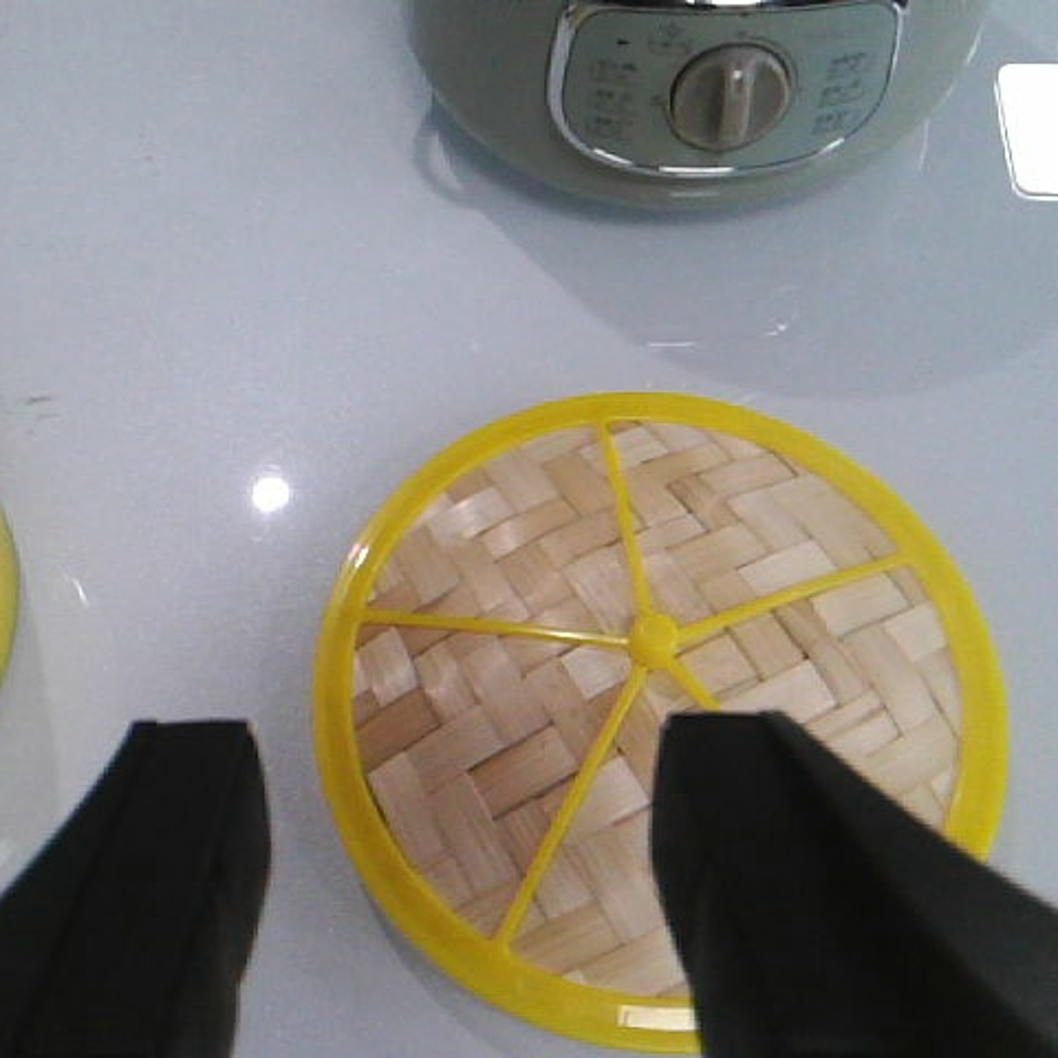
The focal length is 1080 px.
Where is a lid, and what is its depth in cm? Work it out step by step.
Location: (611, 563)
Edges: (371, 885), (914, 516)
Size in pixels = sqrt((914 - 371)^2 + (885 - 516)^2) = 657 px
Physical size ≈ 22.1 cm
Depth = focal length * physical size / size in pixels = 1080 * 22.1 / 657 = 36.3 cm
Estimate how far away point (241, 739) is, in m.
0.10
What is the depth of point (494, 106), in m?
0.44
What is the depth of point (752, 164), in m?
0.41
